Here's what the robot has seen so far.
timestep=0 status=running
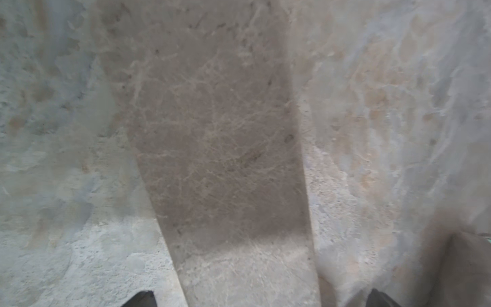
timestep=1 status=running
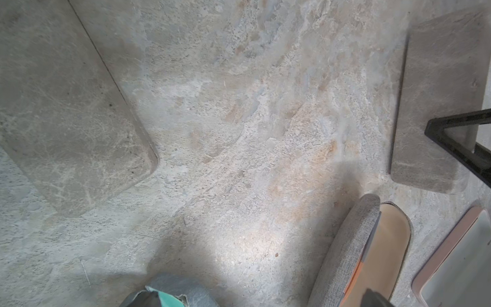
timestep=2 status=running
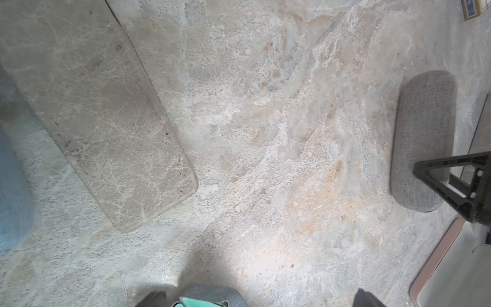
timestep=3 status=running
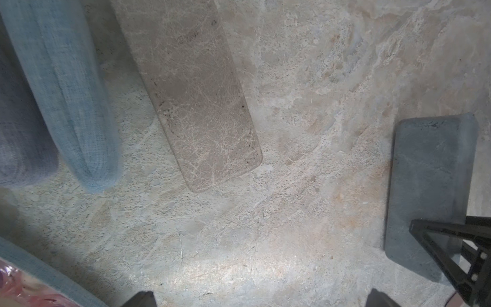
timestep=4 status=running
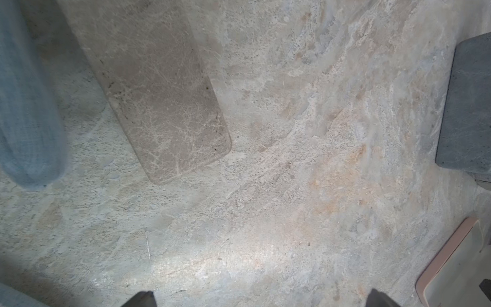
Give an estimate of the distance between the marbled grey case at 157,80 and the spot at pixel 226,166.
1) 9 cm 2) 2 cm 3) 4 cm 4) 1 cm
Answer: 1
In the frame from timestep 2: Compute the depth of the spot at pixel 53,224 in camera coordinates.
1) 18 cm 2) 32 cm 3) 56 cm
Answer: 1
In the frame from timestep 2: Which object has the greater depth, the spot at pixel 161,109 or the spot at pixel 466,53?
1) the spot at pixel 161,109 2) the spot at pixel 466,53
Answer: 2
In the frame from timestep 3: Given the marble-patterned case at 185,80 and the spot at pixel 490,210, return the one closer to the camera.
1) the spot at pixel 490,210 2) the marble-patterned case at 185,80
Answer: 2
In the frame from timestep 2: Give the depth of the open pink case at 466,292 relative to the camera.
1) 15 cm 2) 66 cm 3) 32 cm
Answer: 3
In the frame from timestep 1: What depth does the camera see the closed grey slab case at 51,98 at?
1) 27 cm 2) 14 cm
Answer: 2
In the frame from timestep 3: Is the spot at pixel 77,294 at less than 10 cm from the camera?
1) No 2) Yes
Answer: 1
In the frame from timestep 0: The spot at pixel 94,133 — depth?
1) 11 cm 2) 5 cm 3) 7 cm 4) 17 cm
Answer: 1
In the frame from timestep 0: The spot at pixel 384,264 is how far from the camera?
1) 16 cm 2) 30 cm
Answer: 1
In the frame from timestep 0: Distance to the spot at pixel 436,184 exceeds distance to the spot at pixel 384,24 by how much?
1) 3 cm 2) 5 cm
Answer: 1
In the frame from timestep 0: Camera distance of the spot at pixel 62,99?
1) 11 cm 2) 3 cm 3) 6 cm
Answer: 1
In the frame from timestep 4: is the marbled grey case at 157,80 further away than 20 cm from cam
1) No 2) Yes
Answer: 1
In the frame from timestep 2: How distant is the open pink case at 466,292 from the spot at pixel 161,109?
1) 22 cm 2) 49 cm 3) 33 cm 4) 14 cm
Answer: 2
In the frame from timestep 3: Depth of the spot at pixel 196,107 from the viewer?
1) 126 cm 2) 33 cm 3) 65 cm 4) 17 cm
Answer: 4
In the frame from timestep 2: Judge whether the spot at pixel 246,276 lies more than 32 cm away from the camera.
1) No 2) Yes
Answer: 1
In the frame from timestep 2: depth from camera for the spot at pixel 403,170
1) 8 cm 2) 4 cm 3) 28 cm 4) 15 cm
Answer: 3
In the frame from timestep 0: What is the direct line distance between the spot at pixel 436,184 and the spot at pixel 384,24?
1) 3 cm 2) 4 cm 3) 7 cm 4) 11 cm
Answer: 4
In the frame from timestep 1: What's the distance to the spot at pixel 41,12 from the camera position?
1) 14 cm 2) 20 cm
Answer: 1
